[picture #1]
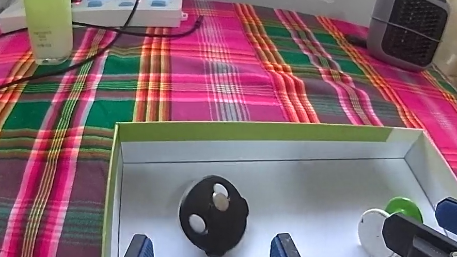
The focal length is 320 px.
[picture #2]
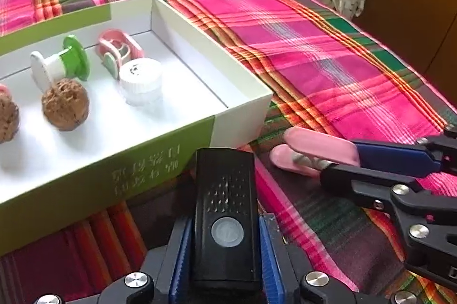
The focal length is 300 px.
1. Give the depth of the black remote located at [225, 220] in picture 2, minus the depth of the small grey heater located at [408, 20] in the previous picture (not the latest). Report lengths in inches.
-8.9 inches
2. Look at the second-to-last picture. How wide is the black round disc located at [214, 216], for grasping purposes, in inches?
1.5 inches
